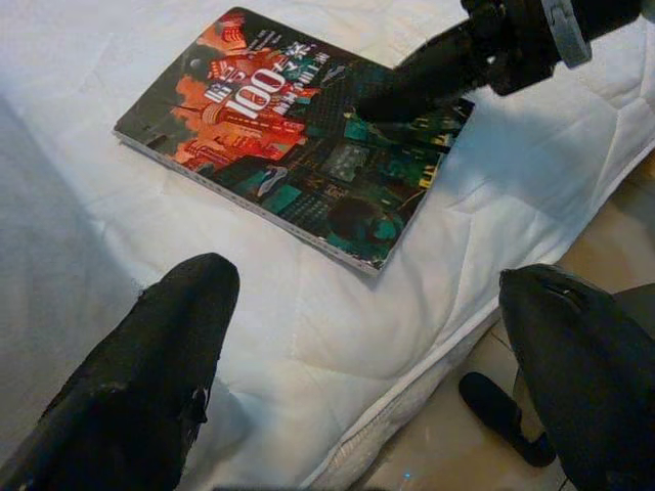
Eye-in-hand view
true length of the book located at <251, 115> (centimetres) = 19.9
